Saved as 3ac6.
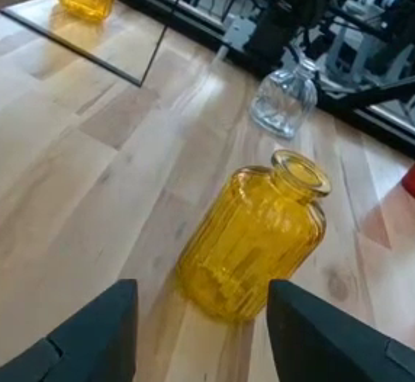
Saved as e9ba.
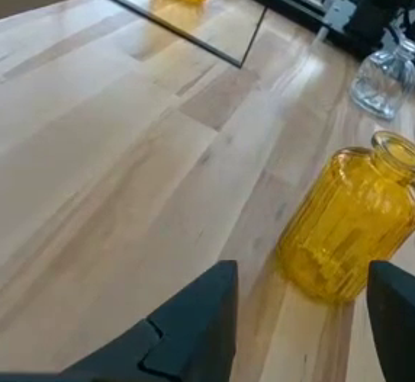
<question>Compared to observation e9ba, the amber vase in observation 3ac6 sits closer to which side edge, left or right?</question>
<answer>left</answer>
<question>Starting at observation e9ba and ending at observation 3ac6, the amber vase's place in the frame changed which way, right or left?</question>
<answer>left</answer>
